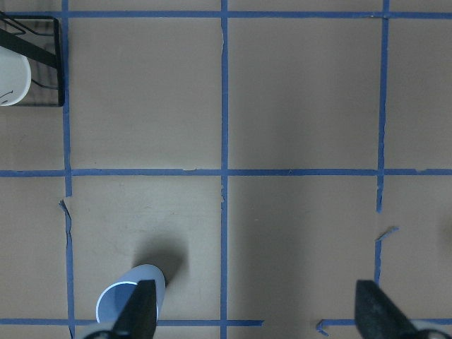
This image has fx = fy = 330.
Where's the cup seen at (114,298) relative to you, gripper frame, all three ways?
1: left by 17.1cm, up by 14.9cm, forward by 27.2cm
2: right by 17.1cm, down by 14.9cm, forward by 27.2cm
3: left by 17.1cm, down by 14.9cm, forward by 27.2cm
4: right by 17.1cm, up by 14.9cm, forward by 27.2cm
3
